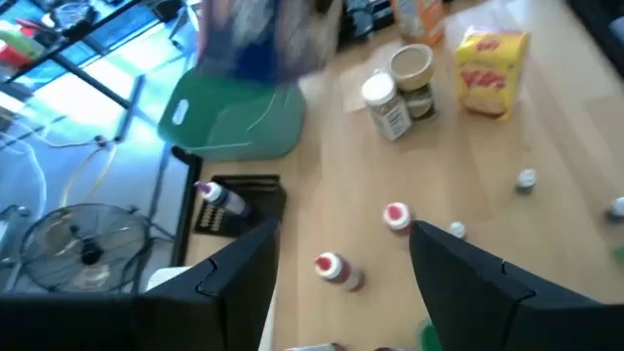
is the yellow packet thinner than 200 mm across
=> yes
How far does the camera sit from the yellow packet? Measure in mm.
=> 365 mm
